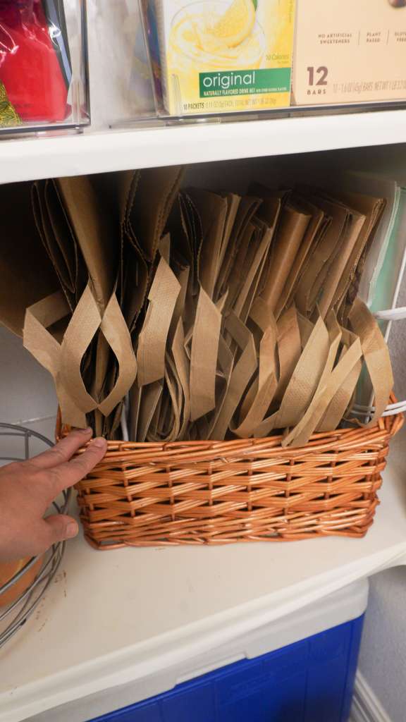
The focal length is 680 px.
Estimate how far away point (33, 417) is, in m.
0.972
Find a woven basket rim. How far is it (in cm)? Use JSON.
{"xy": [255, 443], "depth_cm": 68.4}
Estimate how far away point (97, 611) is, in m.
0.693
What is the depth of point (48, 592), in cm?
71.7
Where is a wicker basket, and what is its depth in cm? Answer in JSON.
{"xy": [236, 489], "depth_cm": 71.5}
